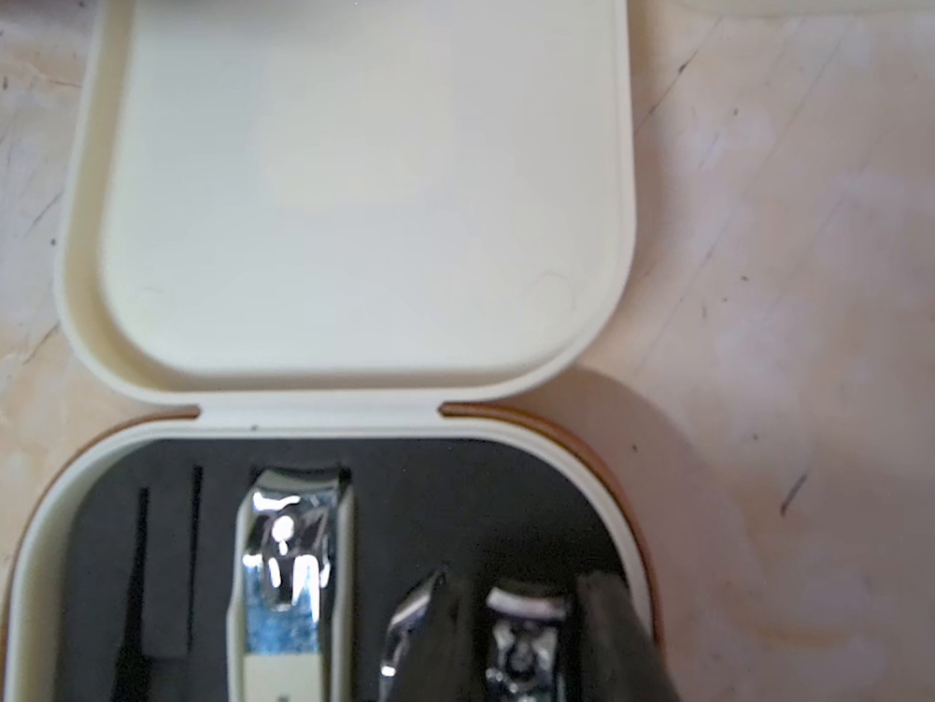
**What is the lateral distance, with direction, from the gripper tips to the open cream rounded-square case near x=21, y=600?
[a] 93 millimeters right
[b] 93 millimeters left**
[b]

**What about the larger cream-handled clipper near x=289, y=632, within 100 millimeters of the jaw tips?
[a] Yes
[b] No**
[a]

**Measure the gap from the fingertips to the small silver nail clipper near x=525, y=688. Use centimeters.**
0.6 centimeters

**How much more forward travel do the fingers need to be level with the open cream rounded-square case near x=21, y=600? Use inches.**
0.7 inches

